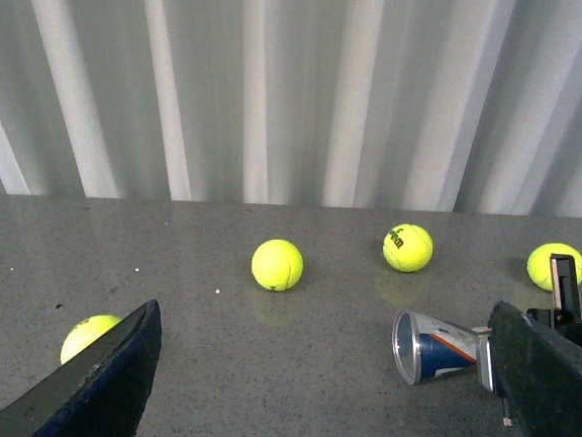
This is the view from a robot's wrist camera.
I want to know how far point (197, 373) is from the camera.
[A] 224 mm
[B] 410 mm
[C] 748 mm
[D] 123 mm
B
What distance is point (163, 306) from the camera at?
[A] 496 mm
[B] 717 mm
[C] 1498 mm
[D] 1036 mm
A
Which has the larger depth value, point (108, 262) or point (464, 138)?
[A] point (108, 262)
[B] point (464, 138)
B
Looking at this photo, would you say point (101, 391) is nearer to the camera than point (43, 324)?
[A] Yes
[B] No
A
What's the camera's distance to point (448, 4)?
[A] 593 mm
[B] 852 mm
[C] 1223 mm
[D] 413 mm
A
